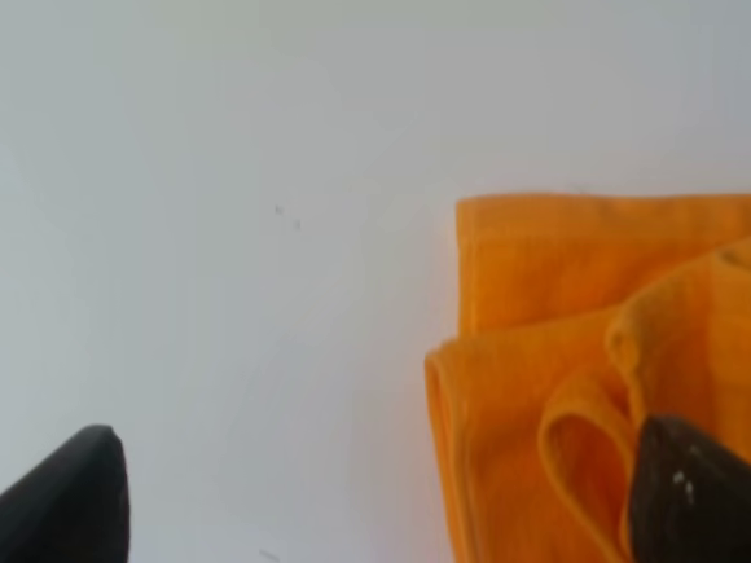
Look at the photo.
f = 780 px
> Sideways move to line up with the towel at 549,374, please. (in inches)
right by 2.3 in
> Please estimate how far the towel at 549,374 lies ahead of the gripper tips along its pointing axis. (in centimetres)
11.0 cm
